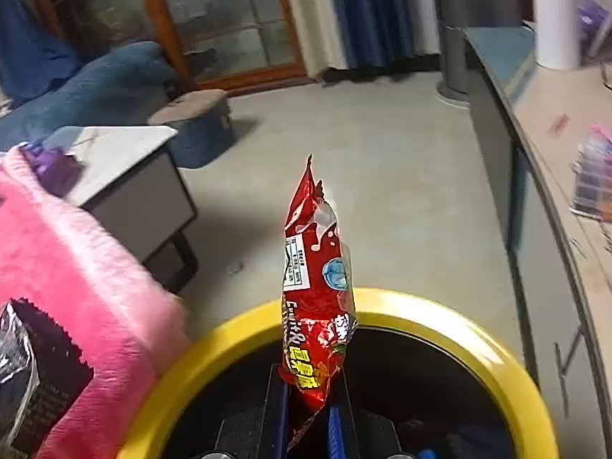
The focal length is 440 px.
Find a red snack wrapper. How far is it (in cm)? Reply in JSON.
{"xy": [319, 320], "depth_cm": 12.9}
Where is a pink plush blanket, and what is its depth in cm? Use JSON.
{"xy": [39, 250], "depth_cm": 39.5}
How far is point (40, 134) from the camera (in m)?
1.529
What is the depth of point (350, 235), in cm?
119.9
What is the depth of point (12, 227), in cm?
46.8
